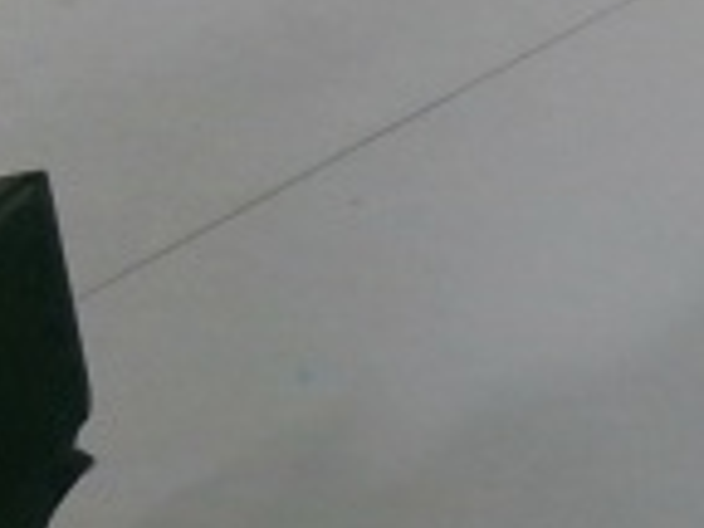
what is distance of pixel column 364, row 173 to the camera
14.8 cm.
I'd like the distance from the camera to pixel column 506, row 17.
16.0 cm.
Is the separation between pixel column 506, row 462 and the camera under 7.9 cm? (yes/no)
No.
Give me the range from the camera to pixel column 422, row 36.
15.9 cm.
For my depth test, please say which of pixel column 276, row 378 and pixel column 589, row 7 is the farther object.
Pixel column 589, row 7.
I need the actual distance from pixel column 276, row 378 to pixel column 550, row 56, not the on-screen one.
6.4 cm.
